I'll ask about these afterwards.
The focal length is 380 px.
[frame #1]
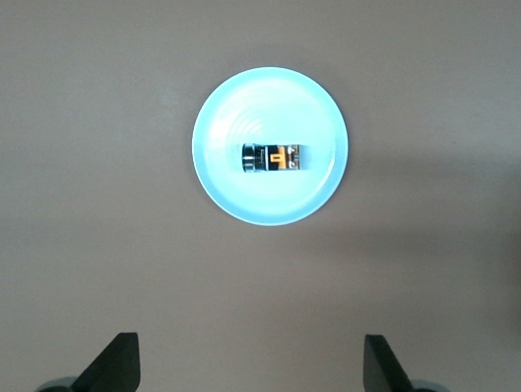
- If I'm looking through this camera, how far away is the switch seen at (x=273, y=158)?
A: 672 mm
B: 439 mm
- B
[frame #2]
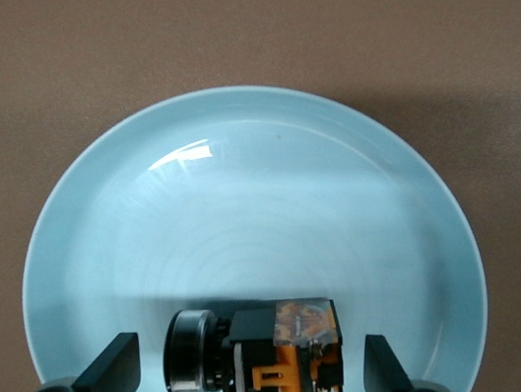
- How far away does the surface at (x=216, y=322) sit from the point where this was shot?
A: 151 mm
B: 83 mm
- A
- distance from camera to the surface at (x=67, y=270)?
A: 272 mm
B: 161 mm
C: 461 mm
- B
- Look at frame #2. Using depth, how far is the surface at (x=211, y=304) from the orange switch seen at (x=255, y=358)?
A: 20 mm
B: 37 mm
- B
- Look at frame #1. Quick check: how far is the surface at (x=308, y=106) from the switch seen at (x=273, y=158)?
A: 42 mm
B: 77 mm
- B
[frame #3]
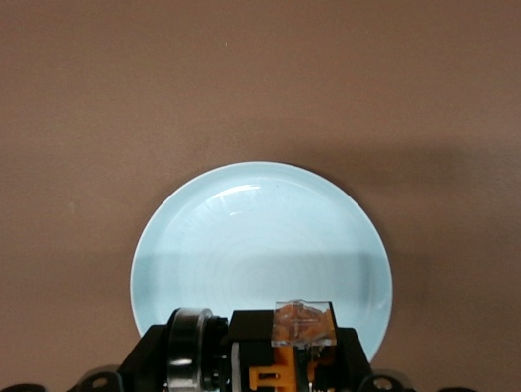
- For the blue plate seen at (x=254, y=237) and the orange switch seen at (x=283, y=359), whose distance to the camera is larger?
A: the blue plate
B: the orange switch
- A
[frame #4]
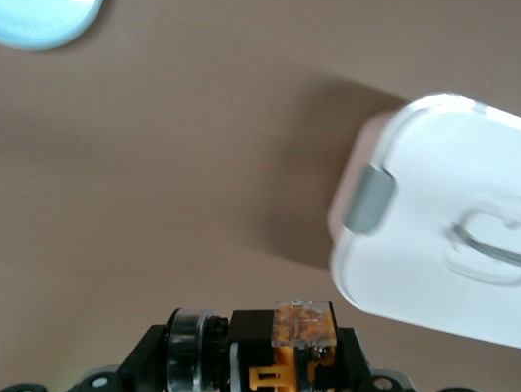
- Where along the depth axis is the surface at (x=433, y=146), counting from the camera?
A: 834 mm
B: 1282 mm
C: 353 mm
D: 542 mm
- C
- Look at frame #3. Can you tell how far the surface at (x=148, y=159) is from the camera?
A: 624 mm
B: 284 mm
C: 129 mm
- B
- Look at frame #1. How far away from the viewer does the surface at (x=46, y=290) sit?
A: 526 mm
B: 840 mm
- A
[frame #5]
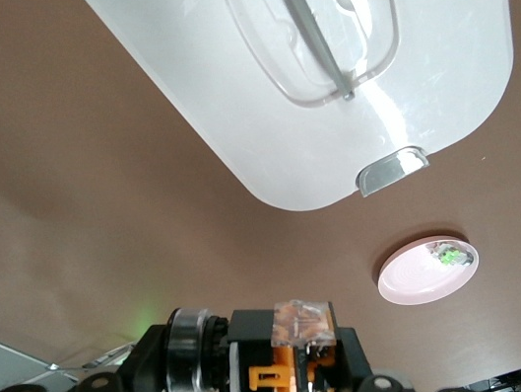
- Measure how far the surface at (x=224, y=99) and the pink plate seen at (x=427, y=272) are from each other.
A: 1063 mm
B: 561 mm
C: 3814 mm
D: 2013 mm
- B
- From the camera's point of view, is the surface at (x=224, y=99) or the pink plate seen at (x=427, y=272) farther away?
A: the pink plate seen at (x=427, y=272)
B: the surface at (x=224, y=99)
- A
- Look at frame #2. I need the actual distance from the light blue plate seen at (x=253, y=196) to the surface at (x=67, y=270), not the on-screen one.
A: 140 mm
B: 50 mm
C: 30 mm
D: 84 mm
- D
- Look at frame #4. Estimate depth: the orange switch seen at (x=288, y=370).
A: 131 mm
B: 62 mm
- A
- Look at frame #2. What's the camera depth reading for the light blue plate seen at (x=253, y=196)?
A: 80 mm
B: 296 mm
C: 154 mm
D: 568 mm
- C
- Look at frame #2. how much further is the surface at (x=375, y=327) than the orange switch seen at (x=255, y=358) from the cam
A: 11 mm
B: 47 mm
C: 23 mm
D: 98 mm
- C
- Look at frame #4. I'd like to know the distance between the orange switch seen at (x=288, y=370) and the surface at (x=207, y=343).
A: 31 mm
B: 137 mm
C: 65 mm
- A
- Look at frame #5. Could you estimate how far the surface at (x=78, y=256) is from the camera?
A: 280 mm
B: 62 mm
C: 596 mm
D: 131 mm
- C
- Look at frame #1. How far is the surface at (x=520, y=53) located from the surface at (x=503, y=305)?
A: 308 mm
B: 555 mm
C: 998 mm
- A
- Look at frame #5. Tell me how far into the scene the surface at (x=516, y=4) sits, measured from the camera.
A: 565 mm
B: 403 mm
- B
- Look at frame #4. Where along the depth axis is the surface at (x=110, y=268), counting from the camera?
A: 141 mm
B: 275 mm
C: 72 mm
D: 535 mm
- D
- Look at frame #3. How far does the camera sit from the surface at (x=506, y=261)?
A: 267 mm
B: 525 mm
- A
